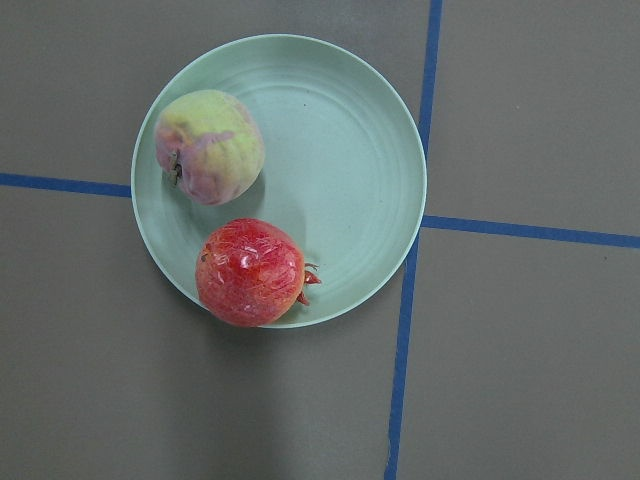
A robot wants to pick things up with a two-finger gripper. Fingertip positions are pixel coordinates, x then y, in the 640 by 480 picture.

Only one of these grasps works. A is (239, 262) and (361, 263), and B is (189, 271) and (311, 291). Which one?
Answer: B

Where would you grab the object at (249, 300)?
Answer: [[226, 216], [276, 328]]

